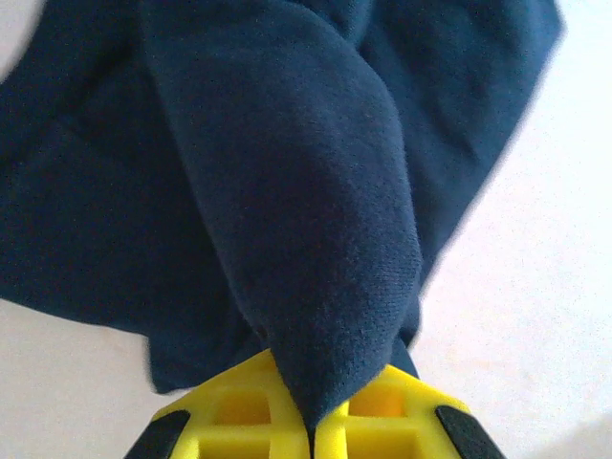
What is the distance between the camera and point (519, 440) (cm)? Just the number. 25.7
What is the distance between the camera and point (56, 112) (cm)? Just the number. 18.7
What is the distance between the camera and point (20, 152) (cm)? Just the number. 18.7
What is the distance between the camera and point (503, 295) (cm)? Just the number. 24.1
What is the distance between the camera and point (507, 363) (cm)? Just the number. 24.8
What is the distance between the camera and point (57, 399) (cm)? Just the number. 20.9
